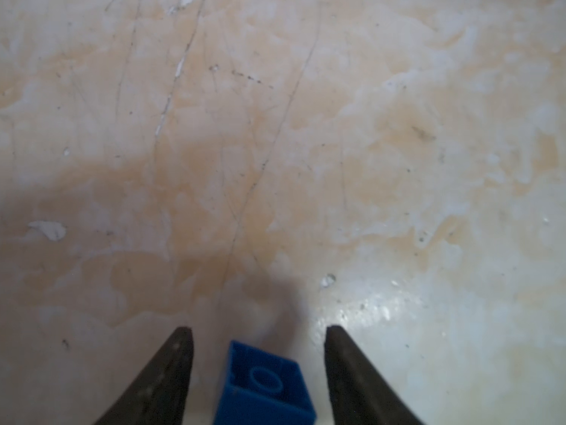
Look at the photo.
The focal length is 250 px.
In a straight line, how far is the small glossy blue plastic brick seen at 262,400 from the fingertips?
~2 centimeters
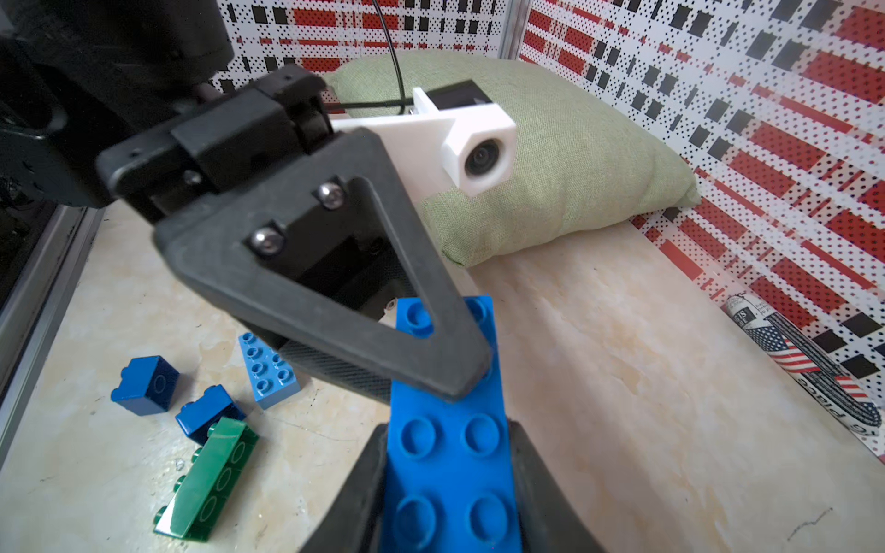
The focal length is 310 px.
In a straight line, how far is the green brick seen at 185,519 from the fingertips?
~21 centimeters
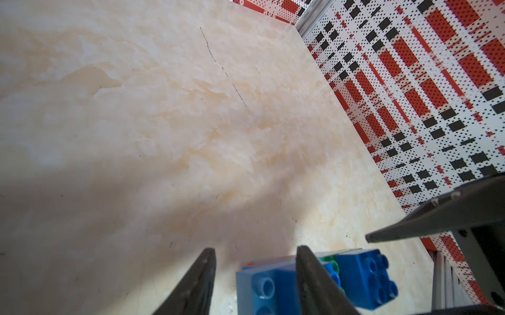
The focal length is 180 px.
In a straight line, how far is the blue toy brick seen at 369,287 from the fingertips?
~9 centimeters
